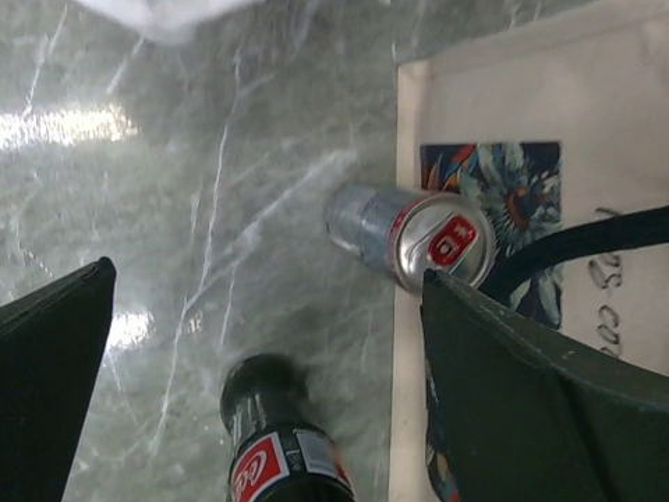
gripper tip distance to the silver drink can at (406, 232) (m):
0.121
